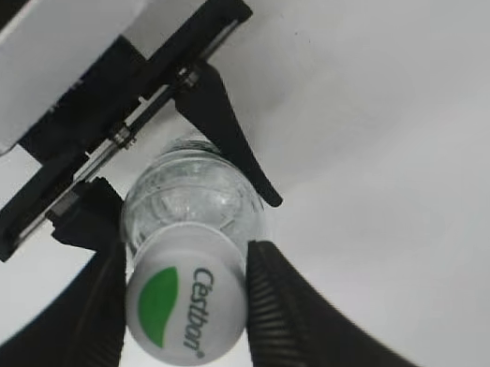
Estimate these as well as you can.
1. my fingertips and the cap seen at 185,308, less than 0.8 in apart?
yep
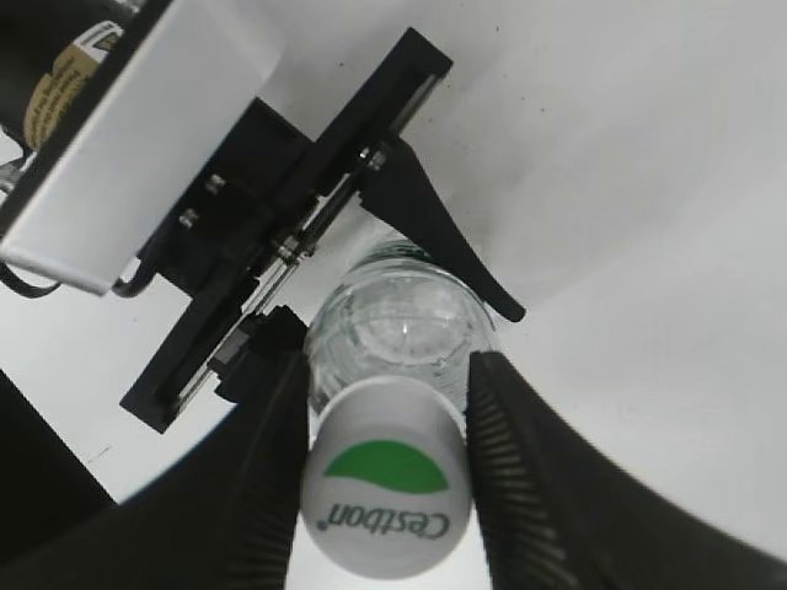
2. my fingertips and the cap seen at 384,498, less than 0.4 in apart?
nope
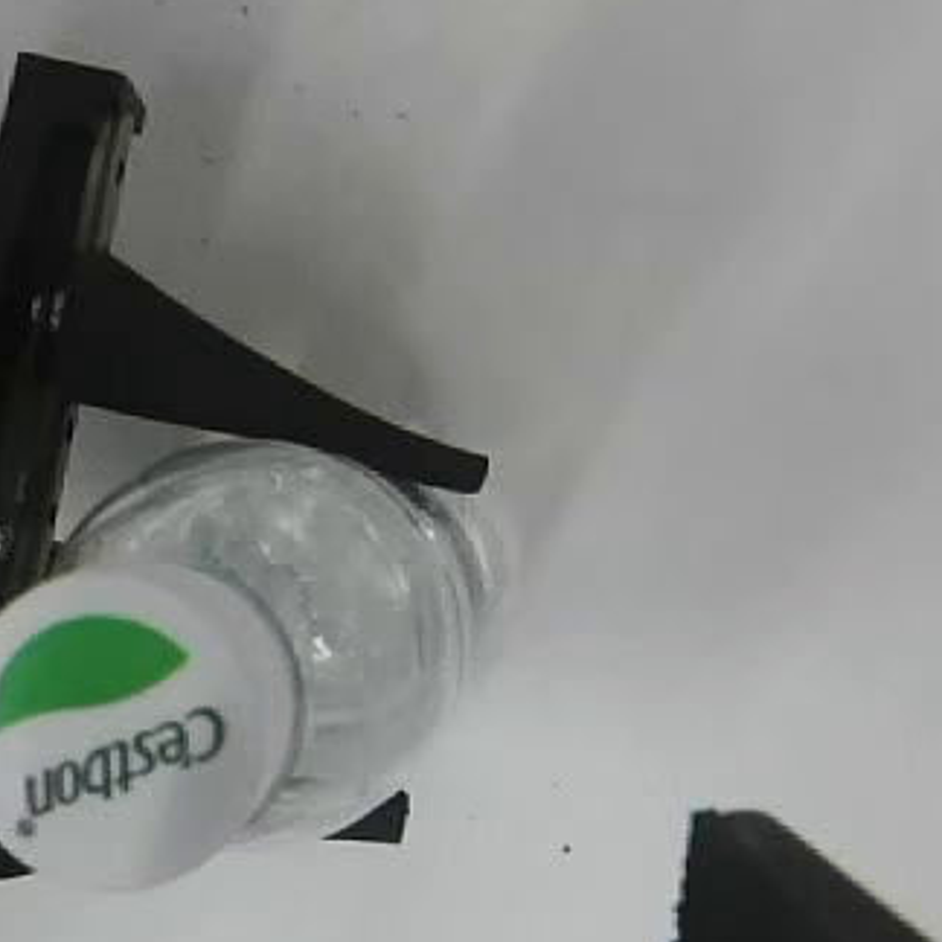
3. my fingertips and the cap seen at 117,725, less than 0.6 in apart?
nope
